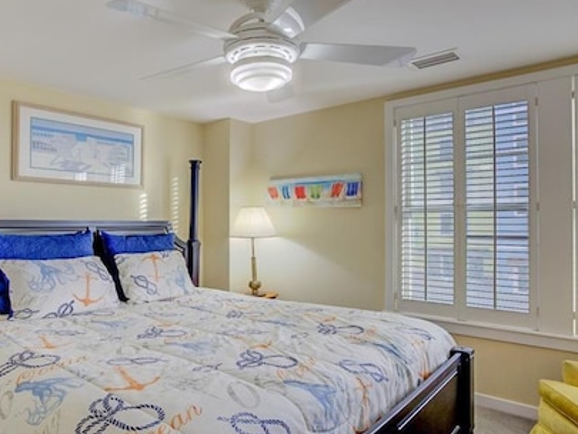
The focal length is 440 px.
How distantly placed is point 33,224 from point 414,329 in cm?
258

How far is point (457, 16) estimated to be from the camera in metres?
2.35

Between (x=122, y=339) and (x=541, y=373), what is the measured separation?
2.69m

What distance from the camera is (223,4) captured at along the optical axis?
209cm

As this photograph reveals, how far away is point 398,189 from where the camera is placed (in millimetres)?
3637

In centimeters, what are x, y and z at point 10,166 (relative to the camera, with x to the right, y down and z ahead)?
(-201, -37, 300)

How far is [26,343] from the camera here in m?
1.80

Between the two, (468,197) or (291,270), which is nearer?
(468,197)

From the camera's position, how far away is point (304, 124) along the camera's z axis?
165 inches

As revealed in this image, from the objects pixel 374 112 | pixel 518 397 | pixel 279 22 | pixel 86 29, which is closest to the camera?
pixel 279 22

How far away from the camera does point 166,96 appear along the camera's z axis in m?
3.50

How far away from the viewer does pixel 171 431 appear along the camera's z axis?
1.07m

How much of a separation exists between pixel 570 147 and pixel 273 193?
7.71ft

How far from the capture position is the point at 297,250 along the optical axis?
4223mm

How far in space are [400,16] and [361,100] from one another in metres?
1.51

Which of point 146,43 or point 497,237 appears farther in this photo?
point 497,237

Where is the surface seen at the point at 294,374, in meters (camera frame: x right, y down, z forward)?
(0.02, 0.54, 1.50)

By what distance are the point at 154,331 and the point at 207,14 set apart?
1.58 meters

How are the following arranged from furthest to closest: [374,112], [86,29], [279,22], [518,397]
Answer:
[374,112]
[518,397]
[86,29]
[279,22]

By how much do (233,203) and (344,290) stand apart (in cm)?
135

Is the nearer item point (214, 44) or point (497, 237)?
point (214, 44)

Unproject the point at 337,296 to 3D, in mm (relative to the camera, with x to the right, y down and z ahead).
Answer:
(415, 701, 3953)

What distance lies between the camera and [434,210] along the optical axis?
3458 mm
